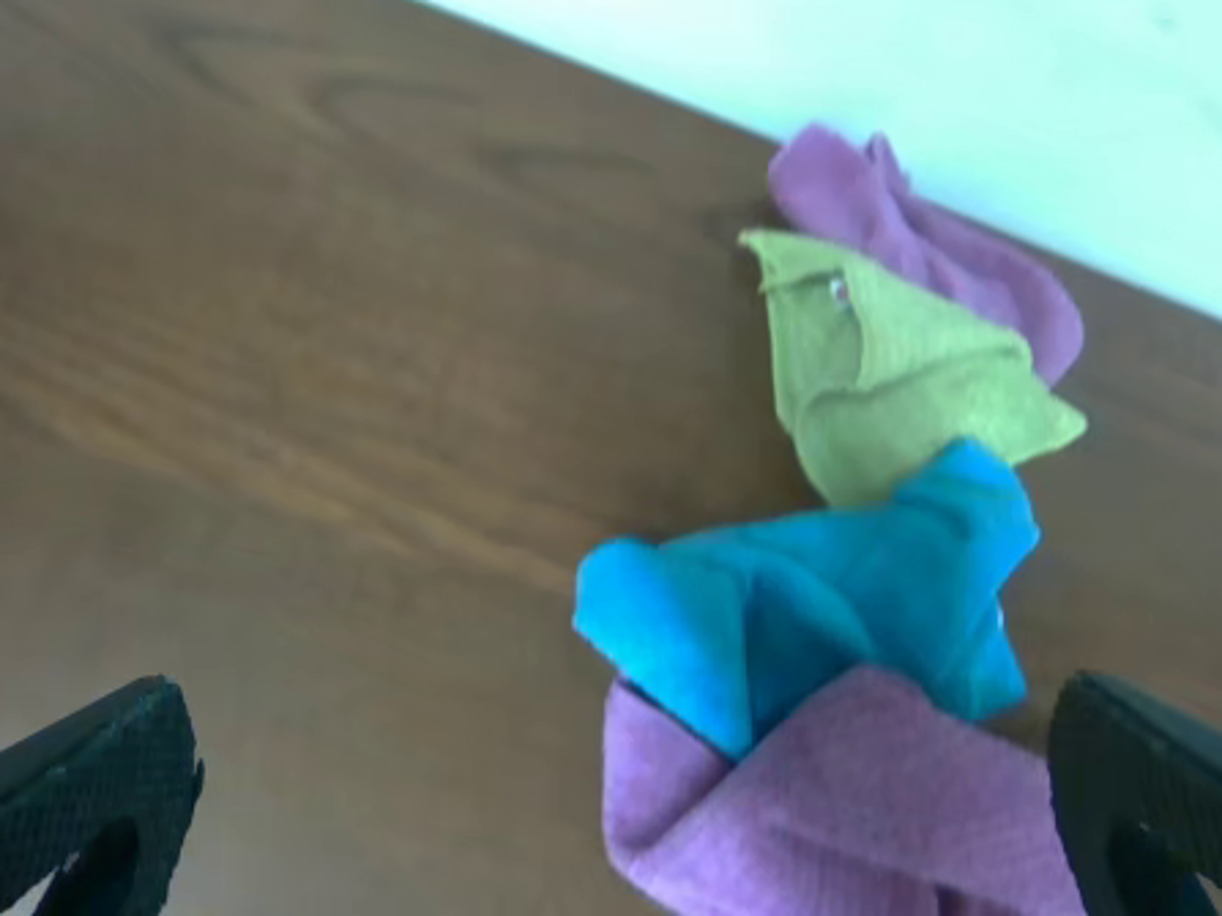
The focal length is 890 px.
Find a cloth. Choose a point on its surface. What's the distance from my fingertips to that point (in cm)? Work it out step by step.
Where the fingertips would meet: at (605, 745), depth ≈ 9.5 cm
Cloth: at (843, 192), depth ≈ 53.2 cm
Ahead = object depth − fingertip depth = 53.2 − 9.5 = 43.7 cm
Right of the fingertips ≈ 14.2 cm
Down from the fingertips ≈ -17.1 cm
Total distance = √(ahead² + right² + down²) = √(43.7² + 14.2² + (-17.1)²) = 49.0 cm
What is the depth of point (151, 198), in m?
0.45
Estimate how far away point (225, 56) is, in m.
0.50
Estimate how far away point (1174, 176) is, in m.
0.56
